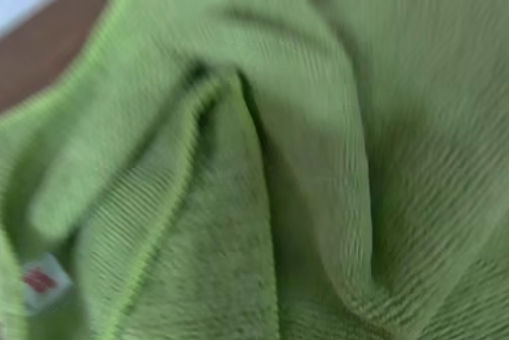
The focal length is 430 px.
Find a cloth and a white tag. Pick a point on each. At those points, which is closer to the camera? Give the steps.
Cloth: at (341, 189), depth ≈ 12.7 cm
White tag: at (46, 280), depth ≈ 15.7 cm
Compare the depths: 12.7 < 15.7
Closer to the camera: cloth
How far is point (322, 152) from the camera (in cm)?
13.2
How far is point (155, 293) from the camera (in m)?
0.153
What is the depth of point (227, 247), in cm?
14.4
